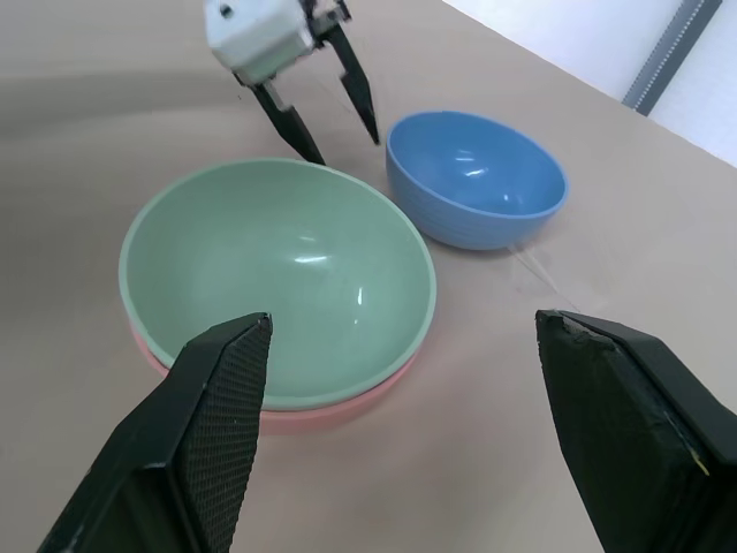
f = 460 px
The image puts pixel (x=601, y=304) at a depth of 329 mm.
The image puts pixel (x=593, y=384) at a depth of 75 mm.
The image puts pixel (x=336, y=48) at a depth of 287 mm.
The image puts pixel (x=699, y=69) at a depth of 681 mm.
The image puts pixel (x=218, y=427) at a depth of 68 mm.
